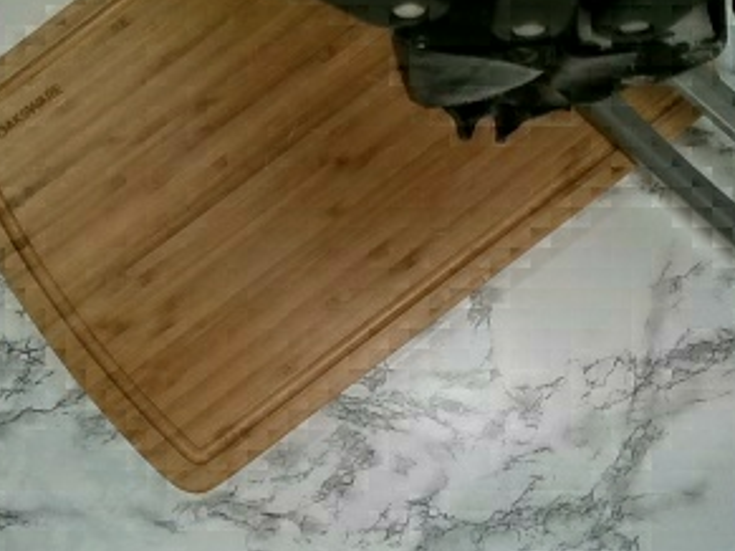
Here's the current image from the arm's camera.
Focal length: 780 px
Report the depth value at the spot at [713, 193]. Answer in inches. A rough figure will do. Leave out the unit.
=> 17
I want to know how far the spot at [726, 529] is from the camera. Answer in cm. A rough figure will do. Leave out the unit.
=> 45
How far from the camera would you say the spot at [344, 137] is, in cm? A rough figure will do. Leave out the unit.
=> 47
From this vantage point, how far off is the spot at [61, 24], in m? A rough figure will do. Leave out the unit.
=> 0.50
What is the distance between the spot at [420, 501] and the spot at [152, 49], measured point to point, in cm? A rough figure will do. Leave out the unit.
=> 32
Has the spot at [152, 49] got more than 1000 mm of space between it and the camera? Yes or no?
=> no
